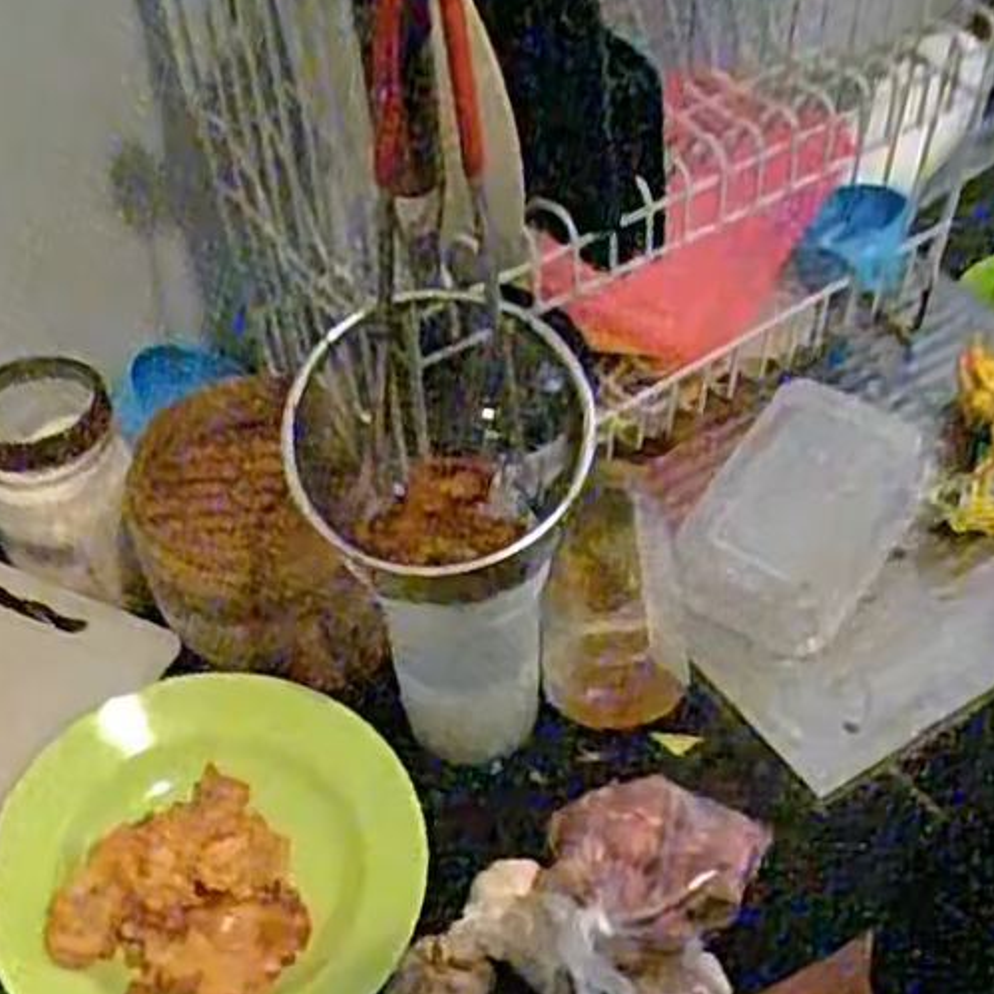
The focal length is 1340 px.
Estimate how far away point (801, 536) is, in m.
0.83
